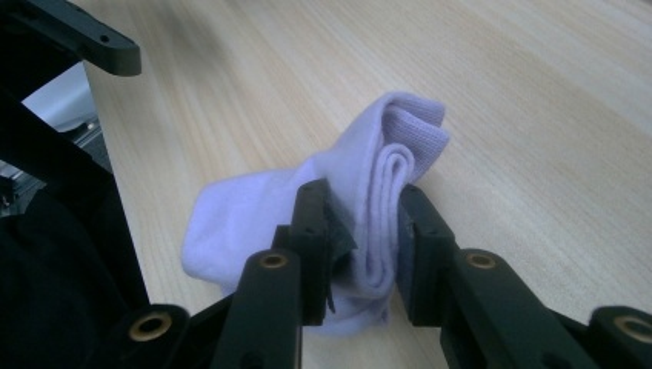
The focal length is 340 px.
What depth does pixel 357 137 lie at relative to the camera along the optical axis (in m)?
0.086

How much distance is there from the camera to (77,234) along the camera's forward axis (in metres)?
0.267

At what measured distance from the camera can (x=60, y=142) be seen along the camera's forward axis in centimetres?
37.3

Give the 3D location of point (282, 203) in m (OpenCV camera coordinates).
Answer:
(-0.013, 0.006, 0.098)

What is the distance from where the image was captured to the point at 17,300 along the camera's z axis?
222mm

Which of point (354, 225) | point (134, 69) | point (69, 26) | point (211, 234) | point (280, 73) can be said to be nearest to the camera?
point (354, 225)

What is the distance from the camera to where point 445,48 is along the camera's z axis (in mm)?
148

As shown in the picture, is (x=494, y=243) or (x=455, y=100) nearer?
(x=494, y=243)

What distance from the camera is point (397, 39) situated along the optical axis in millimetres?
158

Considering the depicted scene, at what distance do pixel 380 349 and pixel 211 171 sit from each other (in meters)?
0.108

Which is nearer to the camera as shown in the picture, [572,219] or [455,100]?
[572,219]

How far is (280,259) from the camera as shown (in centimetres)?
6.5

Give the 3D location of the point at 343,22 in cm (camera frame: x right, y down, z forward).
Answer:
(0.9, -8.3, 17.1)

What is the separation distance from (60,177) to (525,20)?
0.461m

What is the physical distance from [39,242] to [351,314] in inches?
11.43

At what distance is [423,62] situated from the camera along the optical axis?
149mm

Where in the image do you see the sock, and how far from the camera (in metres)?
[400,131], 0.090 metres

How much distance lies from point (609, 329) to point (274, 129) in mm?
137
